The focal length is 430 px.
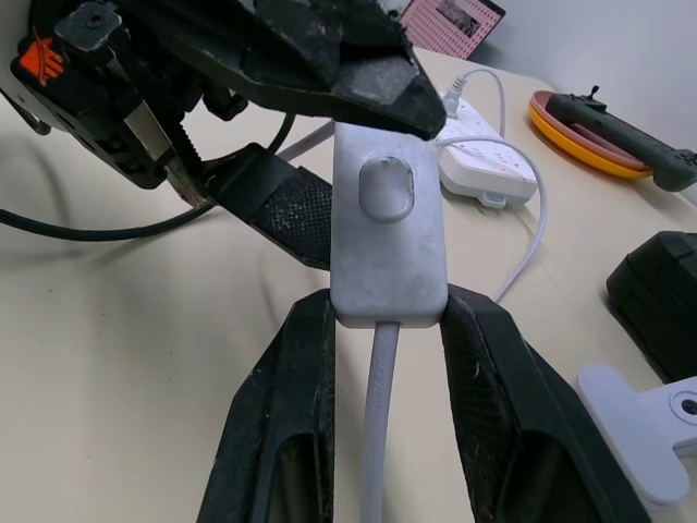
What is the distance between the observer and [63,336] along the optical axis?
0.593 feet

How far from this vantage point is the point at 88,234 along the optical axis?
0.21 metres

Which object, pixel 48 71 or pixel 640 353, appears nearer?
pixel 48 71

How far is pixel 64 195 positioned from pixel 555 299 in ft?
1.08

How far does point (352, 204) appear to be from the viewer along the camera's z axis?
98 mm

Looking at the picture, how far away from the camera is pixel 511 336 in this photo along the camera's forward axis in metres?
0.07

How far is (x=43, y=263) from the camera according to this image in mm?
200

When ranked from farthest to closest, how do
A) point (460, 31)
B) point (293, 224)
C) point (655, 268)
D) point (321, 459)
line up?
point (460, 31) → point (655, 268) → point (293, 224) → point (321, 459)

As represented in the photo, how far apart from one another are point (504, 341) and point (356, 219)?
0.137ft

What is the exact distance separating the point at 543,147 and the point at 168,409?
0.54 metres

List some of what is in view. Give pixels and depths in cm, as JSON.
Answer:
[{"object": "small white switch", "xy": [387, 229], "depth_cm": 9.6}]

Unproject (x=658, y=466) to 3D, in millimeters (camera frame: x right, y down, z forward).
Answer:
(160, 104, 215)

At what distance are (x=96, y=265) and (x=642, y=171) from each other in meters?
0.62

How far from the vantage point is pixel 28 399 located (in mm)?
161

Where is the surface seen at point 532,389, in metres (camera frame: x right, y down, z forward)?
(0.028, 0.019, 0.064)

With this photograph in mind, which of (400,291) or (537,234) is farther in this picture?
(537,234)

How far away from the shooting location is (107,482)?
150mm

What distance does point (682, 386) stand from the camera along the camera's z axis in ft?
0.79
